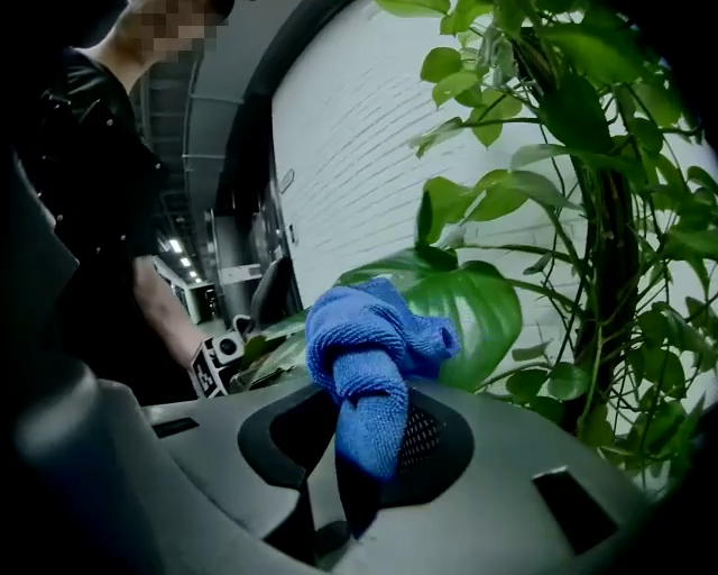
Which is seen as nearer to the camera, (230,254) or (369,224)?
(369,224)

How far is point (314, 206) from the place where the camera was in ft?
3.508

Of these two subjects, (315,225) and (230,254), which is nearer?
(315,225)

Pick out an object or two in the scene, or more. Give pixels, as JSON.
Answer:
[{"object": "bunched blue cloth", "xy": [376, 348]}]

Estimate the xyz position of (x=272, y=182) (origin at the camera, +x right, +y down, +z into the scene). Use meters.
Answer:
(-0.866, -1.030, 1.397)

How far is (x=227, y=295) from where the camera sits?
233.5 centimetres

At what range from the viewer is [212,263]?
2319 millimetres

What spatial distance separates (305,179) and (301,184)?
0.224 feet

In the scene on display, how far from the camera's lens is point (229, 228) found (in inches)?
94.84

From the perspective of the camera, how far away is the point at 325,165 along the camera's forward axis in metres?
0.916

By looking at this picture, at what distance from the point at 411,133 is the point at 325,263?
870 millimetres

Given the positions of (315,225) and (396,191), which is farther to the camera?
(315,225)

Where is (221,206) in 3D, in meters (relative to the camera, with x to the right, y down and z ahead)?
(-2.493, -1.462, 2.368)

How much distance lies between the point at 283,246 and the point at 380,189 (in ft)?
3.559

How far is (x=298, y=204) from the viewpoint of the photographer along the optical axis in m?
1.193

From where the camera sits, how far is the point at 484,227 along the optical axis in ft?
1.605

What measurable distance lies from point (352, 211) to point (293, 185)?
0.733 meters

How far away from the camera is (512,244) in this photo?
0.444m
